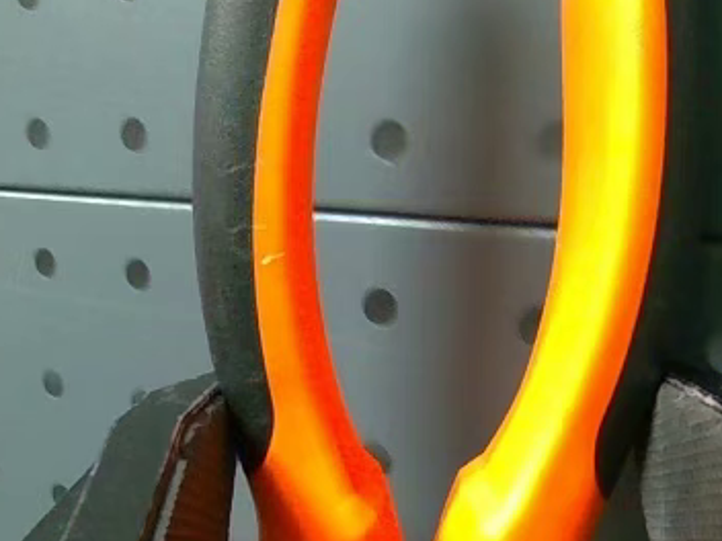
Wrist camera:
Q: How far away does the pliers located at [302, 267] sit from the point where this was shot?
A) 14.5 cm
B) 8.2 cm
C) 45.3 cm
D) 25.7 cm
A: B) 8.2 cm
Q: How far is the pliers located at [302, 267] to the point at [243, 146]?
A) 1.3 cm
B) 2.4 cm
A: A) 1.3 cm
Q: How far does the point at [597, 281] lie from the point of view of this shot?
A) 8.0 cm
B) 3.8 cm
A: A) 8.0 cm
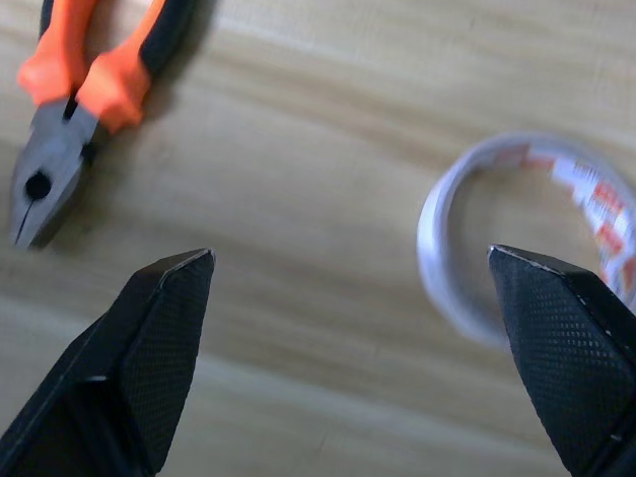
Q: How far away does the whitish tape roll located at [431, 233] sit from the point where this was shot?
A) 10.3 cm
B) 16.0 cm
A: B) 16.0 cm
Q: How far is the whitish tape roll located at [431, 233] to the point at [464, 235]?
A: 1.5 cm
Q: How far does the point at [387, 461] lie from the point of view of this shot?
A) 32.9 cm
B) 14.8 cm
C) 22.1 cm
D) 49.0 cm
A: B) 14.8 cm
